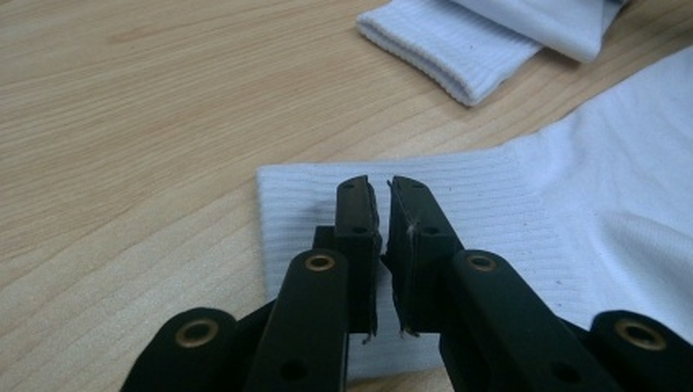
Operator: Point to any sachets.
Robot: No sachets in view, so I can't say.
